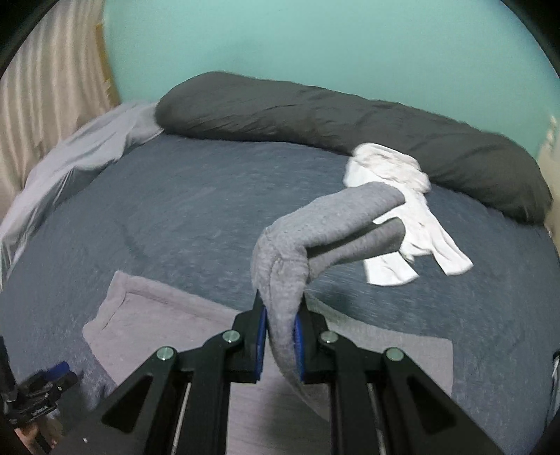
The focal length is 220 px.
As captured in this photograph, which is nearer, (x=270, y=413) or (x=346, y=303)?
(x=270, y=413)

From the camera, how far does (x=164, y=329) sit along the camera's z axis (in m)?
0.256

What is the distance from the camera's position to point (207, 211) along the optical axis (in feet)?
1.502

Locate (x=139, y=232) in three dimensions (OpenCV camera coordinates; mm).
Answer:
(-315, -17, 411)

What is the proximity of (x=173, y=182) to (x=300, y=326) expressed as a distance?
1.927 ft

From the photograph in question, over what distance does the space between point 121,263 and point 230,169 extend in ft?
1.243

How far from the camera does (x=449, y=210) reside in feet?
1.597

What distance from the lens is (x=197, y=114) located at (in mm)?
660

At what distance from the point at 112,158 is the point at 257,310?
3.129 ft

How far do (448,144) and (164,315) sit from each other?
2.901 feet

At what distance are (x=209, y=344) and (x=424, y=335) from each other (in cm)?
35.2

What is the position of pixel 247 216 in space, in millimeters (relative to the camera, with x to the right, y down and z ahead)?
(-68, -50, 447)

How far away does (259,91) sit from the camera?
647 mm

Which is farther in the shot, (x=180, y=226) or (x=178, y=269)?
(x=180, y=226)

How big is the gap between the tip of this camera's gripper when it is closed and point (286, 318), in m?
0.031

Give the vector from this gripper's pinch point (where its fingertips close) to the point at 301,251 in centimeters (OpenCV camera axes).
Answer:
(1.0, -3.1, -1.8)

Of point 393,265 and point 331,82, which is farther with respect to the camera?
point 331,82

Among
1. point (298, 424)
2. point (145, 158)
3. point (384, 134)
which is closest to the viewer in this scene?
point (298, 424)

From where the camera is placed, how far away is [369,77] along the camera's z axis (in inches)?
24.57

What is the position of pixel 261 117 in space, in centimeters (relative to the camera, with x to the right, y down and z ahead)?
(-5.8, -40.1, 61.9)

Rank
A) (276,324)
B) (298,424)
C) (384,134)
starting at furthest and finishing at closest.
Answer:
(384,134) → (298,424) → (276,324)

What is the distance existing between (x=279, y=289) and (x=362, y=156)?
0.604 metres

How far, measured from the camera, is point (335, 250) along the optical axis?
4.54 inches

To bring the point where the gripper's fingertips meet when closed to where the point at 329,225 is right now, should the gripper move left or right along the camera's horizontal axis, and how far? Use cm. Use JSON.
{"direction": "right", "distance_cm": 2.5}

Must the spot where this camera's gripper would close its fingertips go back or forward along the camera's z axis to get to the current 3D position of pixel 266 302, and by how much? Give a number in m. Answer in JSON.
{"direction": "back", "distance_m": 0.023}

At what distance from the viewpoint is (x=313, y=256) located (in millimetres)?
115

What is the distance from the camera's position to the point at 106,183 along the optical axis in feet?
1.802
